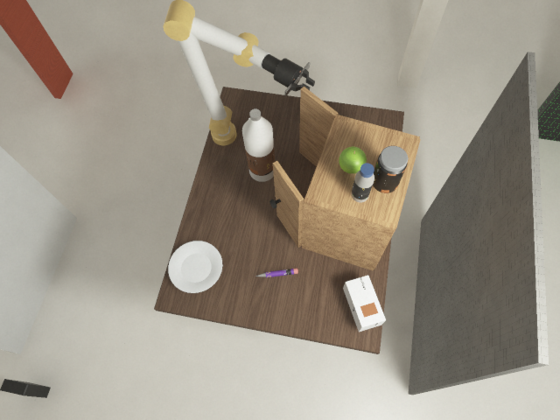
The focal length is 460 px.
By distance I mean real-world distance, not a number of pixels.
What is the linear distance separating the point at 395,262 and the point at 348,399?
2.277ft

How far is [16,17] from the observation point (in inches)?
91.02

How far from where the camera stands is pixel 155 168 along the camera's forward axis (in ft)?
8.407

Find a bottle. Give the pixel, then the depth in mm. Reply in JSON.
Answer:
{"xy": [259, 146], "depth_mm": 1320}

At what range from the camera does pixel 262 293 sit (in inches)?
53.33

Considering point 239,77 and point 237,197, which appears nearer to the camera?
point 237,197

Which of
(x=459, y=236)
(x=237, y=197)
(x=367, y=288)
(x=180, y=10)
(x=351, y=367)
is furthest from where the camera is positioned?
(x=351, y=367)

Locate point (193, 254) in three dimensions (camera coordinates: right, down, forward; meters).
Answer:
(-0.266, 0.136, 1.408)

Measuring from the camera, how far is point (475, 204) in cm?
153.3

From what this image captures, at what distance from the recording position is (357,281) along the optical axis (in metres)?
1.290

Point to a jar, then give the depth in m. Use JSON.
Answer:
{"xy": [389, 169], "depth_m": 1.013}

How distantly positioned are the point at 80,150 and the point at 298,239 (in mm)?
1809

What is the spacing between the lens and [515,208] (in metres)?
1.195

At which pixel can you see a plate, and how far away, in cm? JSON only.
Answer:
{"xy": [195, 267], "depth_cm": 139.1}

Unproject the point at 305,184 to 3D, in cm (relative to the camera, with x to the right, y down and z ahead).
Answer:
(8.5, -8.5, 150.4)

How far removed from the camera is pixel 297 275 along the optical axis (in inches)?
54.14

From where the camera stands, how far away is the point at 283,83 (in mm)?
1312

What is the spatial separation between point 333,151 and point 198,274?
557mm

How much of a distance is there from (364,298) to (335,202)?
324mm

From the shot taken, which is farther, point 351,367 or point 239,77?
point 239,77
